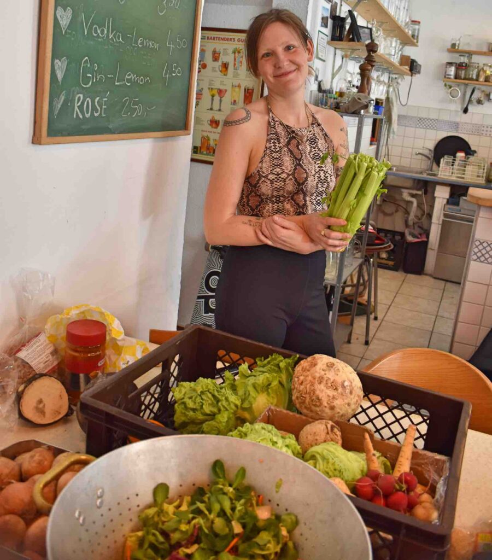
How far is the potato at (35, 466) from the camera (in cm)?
106.7
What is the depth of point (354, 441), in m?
1.105
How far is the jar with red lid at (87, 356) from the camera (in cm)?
142.9
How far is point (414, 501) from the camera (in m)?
0.942
